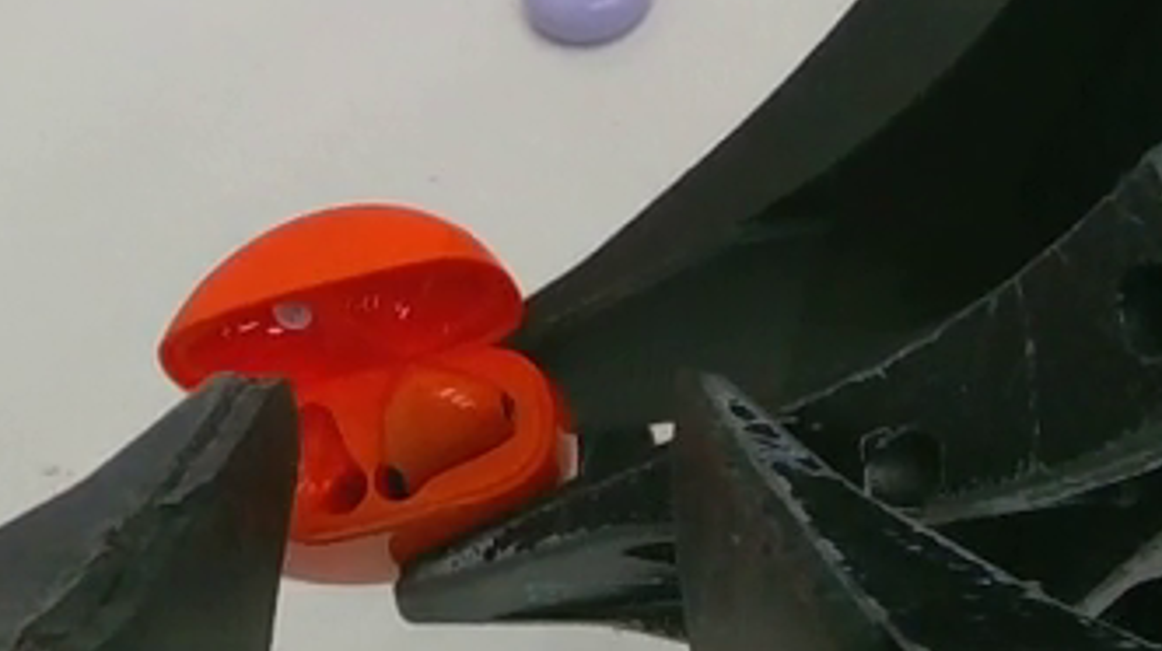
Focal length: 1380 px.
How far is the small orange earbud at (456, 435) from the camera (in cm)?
17.0
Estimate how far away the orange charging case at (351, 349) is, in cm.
17.2
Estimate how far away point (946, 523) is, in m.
0.133
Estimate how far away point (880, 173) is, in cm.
15.3
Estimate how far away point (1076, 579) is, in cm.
14.1
